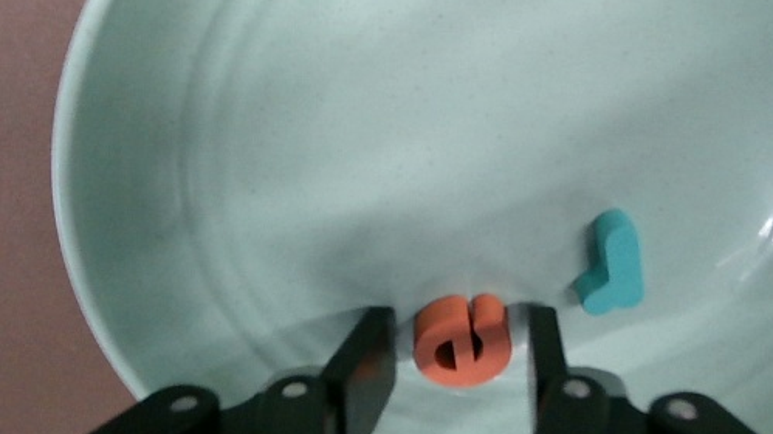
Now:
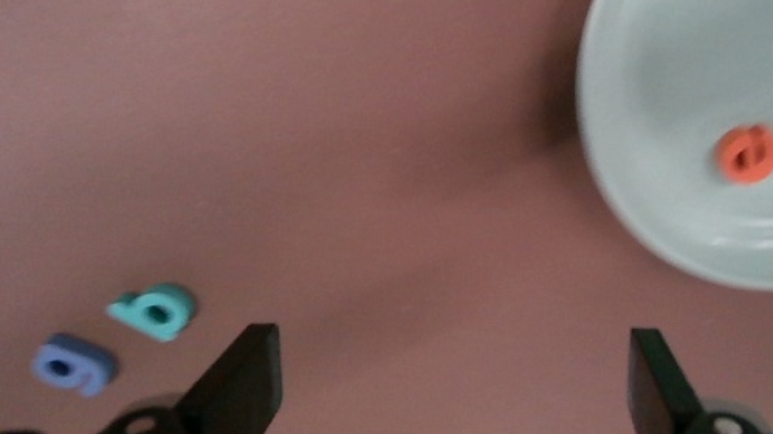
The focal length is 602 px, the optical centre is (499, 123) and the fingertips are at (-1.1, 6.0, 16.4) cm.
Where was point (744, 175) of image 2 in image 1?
[453, 375]
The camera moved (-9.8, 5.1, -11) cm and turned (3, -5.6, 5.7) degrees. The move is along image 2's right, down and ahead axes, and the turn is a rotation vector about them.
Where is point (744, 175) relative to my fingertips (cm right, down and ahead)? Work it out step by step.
Same point in image 1: (453, 375)
Lens distortion: small
Without the rotation = (453, 375) rotated by (-3, 5.6, -5.7) degrees = (539, 413)
Shift in y = 413 - 175 = 238 px
Pixels from centre = 413 - 123 = 290 px
Depth = (focal length * move down - pixels from centre * move ahead) / shift = (602 * 5.1 - 290 * (-11)) / 238 = (3070.2 - (-3190)) / 238 = 6260.2 / 238 = 26.3 cm
Right of the camera = (x - centre x) * depth / focal length = (744 - 499) * 26.3 / 602 = 10.7 cm
Down from the camera = (y - centre y) * depth / focal length = (175 - 123) * 26.3 / 602 = 2.3 cm
Offset = (right, down, depth) - fingertips = (10.7, 2.3, 26.3) - (-1.1, 6.0, 16.4) = (11.8, -3.7, 9.9) cm
Is that point where the fingertips would close? no
